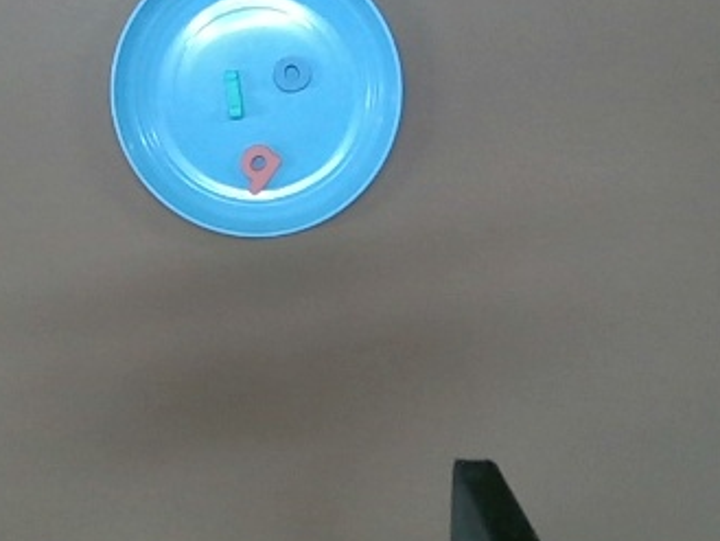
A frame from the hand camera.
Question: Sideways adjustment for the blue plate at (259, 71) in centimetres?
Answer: 1.0cm to the right.

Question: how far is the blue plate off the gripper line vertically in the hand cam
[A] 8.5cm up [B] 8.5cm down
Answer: A

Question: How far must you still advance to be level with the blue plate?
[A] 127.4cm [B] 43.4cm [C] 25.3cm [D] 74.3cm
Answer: B

